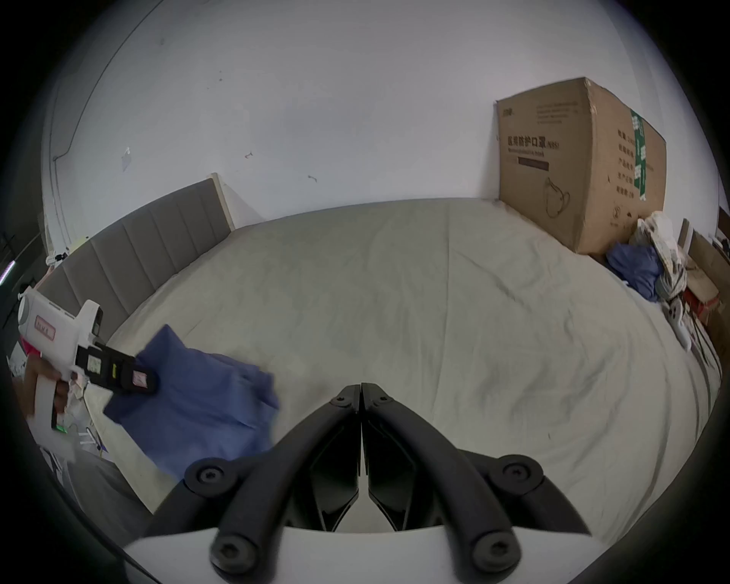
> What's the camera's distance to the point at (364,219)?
75.2 cm
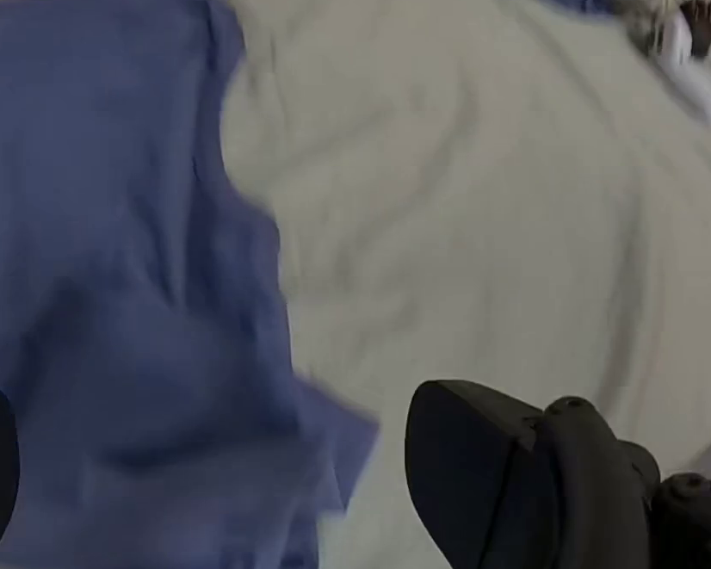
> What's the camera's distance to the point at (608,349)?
25.6 cm
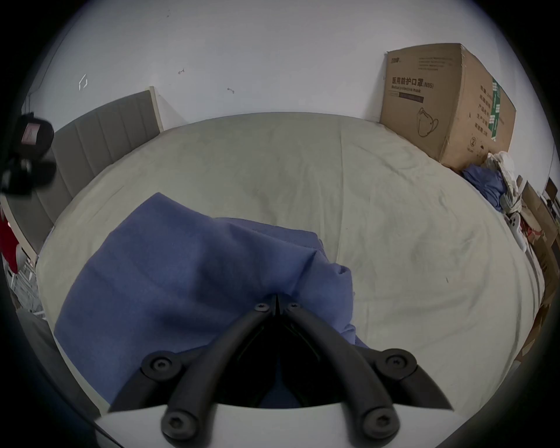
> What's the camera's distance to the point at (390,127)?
68.1 cm
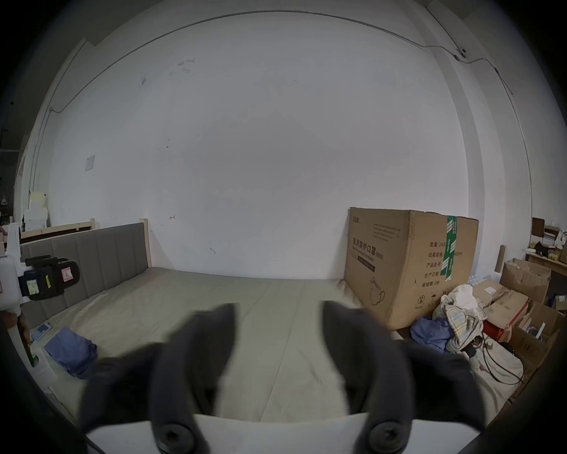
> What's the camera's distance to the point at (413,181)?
108.2 cm
